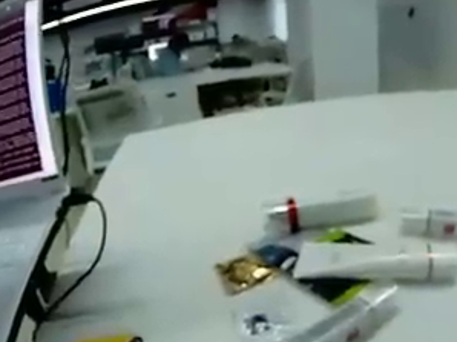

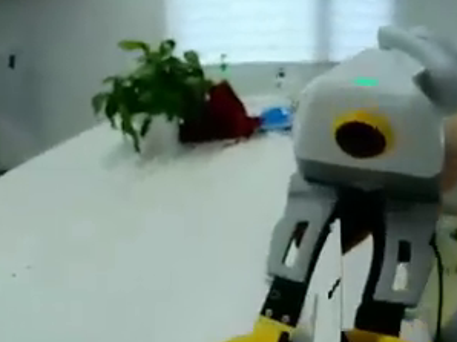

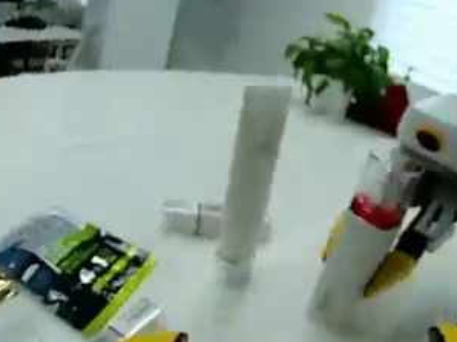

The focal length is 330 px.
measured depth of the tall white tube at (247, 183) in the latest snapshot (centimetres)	25.7
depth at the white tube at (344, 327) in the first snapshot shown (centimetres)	25.0
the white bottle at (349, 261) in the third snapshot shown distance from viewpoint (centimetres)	23.1
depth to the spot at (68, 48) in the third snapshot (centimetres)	232.3
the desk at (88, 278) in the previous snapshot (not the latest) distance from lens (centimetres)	44.8
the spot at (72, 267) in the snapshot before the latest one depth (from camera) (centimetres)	47.5
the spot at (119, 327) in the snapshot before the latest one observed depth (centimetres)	35.4
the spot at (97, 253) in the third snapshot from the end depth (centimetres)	48.1
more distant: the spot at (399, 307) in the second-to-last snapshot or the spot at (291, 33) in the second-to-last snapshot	spot at (291, 33) in the second-to-last snapshot
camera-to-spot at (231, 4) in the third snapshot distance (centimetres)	319.6
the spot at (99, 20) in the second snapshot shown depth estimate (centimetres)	242.9
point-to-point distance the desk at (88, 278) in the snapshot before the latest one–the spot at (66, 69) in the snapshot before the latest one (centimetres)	274.7
